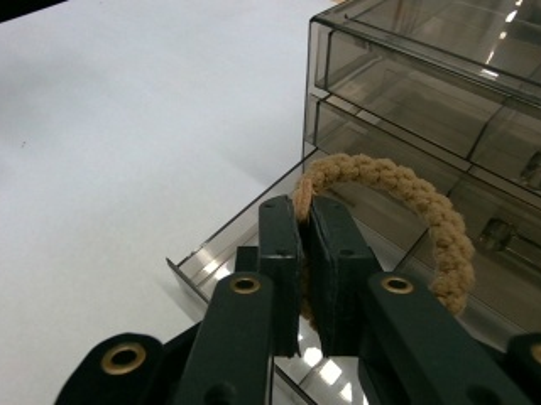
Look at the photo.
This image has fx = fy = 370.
The spot at 496,53 further away than the spot at 7,233? Yes or no? Answer: No
What's the depth to the drawer at 207,260? Tell me briefly. Answer: 202 millimetres from the camera.
Depth to the spot at 428,110, please. Tell me briefly. Answer: Looks like 144 millimetres.
